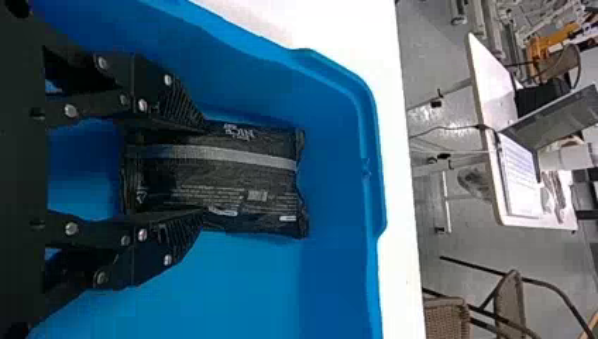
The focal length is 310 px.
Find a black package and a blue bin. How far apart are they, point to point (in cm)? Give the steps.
Black package: at (220, 170), depth ≈ 20.5 cm
Blue bin: at (263, 287), depth ≈ 23.7 cm
Gap in the image plane ≈ 9.4 cm
Depth gap = 23.7 − 20.5 = 3.2 cm
Total distance = √(gap in the image plane² + depth gap²) = √(9.4² + 3.2²) = 9.9 cm
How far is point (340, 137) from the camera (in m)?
0.25
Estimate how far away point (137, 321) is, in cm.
17.8
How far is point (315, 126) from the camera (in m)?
0.27
